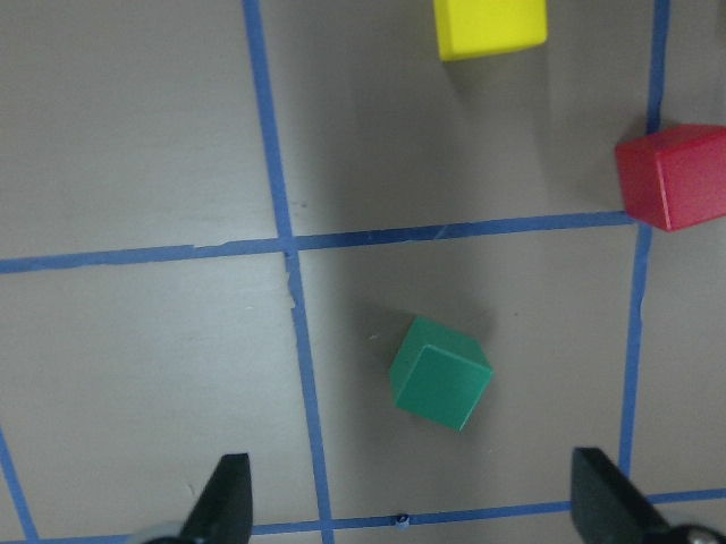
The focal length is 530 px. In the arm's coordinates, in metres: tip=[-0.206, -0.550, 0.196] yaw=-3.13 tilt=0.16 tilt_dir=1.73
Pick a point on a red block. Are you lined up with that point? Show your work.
Red block: at (672, 169)
Going straight down, the gripper lands at: (378, 276)
Offset right in the picture ≈ 0.165 m
Offset up in the picture ≈ 0.073 m
Picture right, in the arm's axes = (cos(yaw), sin(yaw)) = (cos(-3.13), sin(-3.13)) = (-1.000, -0.012)
Picture up, in the arm's axes = (-sin(yaw), cos(yaw)) = (0.012, -1.000)
Move = offset right · picture right + offset up · picture up = 0.165 · (-1.000, -0.012) + 0.073 · (0.012, -1.000) = (-0.164, -0.075) m
Goal = tip + move = (-0.206, -0.550) + (-0.164, -0.075) = (-0.370, -0.625) m
Length of the move = √((-0.164)² + (-0.075)²) = 0.180 m
Lined up (within 0.02 m)? 0.180 ≥ 0.02, so no
